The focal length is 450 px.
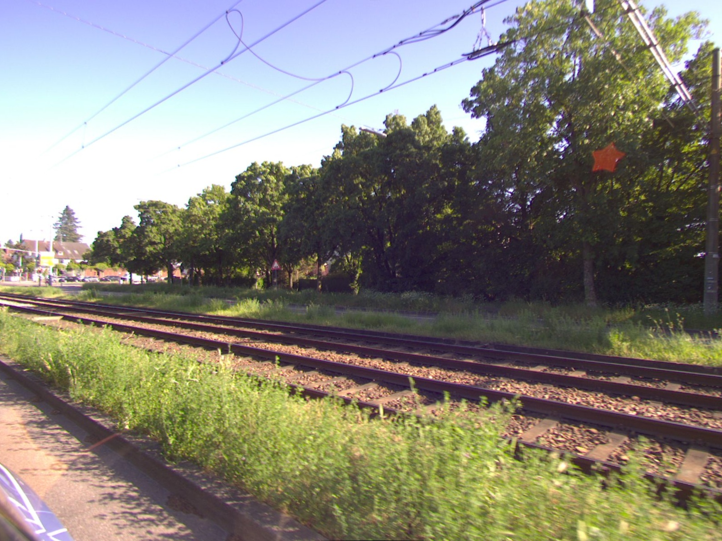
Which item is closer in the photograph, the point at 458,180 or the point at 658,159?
the point at 658,159

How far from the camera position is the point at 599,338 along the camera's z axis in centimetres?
881

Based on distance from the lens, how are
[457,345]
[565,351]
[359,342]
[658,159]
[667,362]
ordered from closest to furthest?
[667,362], [565,351], [457,345], [359,342], [658,159]

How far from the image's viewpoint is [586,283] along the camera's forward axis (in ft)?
75.2

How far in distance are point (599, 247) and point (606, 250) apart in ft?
6.81

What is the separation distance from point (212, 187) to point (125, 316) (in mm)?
32806

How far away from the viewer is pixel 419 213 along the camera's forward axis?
2503 cm

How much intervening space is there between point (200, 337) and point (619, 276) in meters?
19.2

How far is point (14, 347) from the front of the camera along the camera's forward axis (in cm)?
896

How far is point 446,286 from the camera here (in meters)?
29.5

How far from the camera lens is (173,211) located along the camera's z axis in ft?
206

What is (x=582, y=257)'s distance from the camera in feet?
73.6

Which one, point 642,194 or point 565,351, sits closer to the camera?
point 565,351

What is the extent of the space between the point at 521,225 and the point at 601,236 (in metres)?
5.69

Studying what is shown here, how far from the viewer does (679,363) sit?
7.52 m

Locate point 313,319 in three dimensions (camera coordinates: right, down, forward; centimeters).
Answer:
(-158, 159, 1507)

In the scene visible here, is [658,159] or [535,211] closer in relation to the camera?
[658,159]

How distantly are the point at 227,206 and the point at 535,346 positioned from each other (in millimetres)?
39386

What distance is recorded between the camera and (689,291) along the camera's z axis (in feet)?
64.7

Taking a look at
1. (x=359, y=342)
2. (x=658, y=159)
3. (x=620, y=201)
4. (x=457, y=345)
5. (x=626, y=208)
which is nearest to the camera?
(x=457, y=345)

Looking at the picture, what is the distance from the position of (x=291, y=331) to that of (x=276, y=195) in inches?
1212

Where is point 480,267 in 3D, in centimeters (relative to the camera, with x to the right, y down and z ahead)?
(700, -18, 2616)

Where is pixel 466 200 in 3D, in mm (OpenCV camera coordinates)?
(5927, -3828, 24981)
